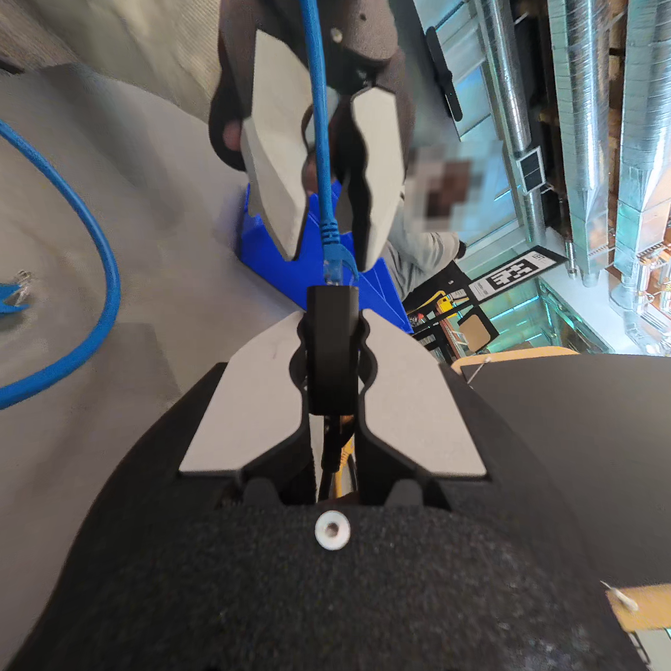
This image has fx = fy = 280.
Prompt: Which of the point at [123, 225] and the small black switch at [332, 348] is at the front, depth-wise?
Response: The small black switch at [332, 348] is nearer the lens.

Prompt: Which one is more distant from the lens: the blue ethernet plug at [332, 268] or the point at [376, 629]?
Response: The blue ethernet plug at [332, 268] sits farther back.

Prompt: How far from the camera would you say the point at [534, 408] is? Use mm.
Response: Roughly 418 mm from the viewpoint.

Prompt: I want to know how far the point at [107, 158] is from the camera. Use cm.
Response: Maybe 24.2 cm.

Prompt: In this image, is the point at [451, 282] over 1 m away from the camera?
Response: Yes

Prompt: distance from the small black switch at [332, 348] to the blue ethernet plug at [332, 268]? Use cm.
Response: Looks like 3.5 cm.

